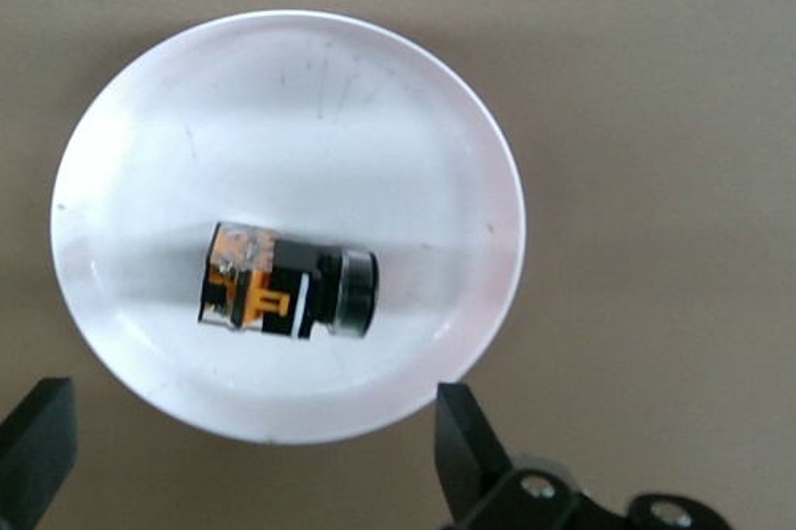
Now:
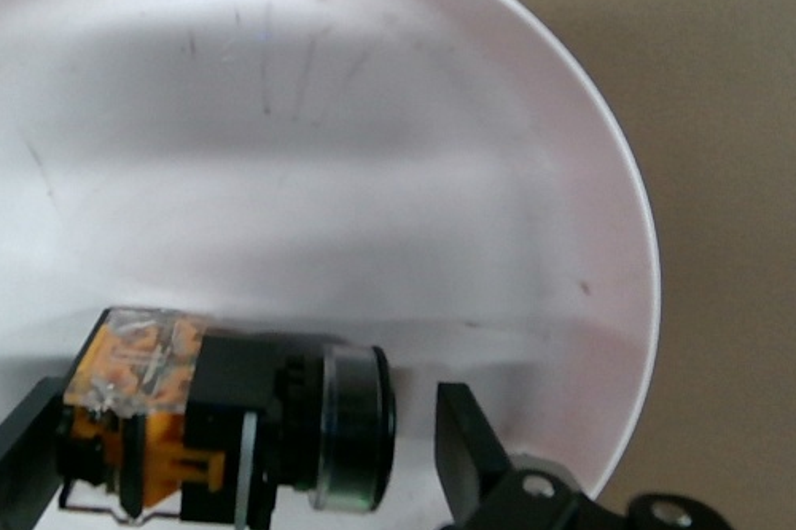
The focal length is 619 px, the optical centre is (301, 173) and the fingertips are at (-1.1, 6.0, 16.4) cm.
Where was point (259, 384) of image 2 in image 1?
[309, 261]
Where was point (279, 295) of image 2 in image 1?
[315, 221]
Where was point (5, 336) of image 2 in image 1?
[156, 233]
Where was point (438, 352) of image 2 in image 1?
[405, 260]
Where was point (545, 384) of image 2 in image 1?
[465, 281]
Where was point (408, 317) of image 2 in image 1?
[388, 239]
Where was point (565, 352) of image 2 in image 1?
[477, 264]
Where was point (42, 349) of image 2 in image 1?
[177, 242]
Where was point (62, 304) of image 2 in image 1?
[192, 218]
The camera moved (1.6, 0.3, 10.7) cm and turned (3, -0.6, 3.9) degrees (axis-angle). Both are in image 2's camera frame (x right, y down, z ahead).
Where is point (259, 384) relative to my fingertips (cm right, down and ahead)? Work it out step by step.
Match in image 1: (309, 261)
Lens distortion: small
Corrected for the turn = (309, 261) rotated by (-3, 0.6, -3.9) degrees = (323, 293)
Parallax in y = 293 − 384 = -91 px
Pixels from centre = 293 − 173 = 120 px
Depth = (focal length × move down − pixels from centre × move ahead) ÷ parallax = (619 × 0.3 − 120 × 10.7) ÷ (-91) = (185.7 − 1284) ÷ (-91) = -1098.3 ÷ (-91) = 12.1 cm
Right of the camera = (x − centre x) × depth ÷ focal length = (259 − 301) × 12.1 ÷ 619 = -0.8 cm
Down from the camera = (y − centre y) × depth ÷ focal length = (384 − 173) × 12.1 ÷ 619 = 4.1 cm
From the fingertips = (right, down, depth) − fingertips = (-0.8, 4.1, 12.1) − (-1.1, 6.0, 16.4) = (0.3, -1.9, -4.3) cm
Between the fingers? no
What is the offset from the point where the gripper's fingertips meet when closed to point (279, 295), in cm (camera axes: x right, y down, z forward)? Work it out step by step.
Match in image 1: (315, 221)
Lens distortion: small
Corrected for the turn = (315, 221) rotated by (-3, 0.6, -3.9) degrees = (326, 252)
Parallax in x = 326 − 279 = 47 px
Pixels from centre = 326 − 301 = 25 px
Depth = (focal length × move right − pixels from centre × move ahead) ÷ parallax = (619 × 1.6 − 25 × 10.7) ÷ 47 = (990.4 − 267.5) ÷ 47 = 722.9 ÷ 47 = 15.4 cm
Right of the camera = (x − centre x) × depth ÷ focal length = (279 − 301) × 15.4 ÷ 619 = -0.5 cm
Down from the camera = (y − centre y) × depth ÷ focal length = (295 − 173) × 15.4 ÷ 619 = 3.0 cm
From the fingertips = (right, down, depth) − fingertips = (-0.5, 3.0, 15.4) − (-1.1, 6.0, 16.4) = (0.6, -3.0, -1.0) cm
Between the fingers? no
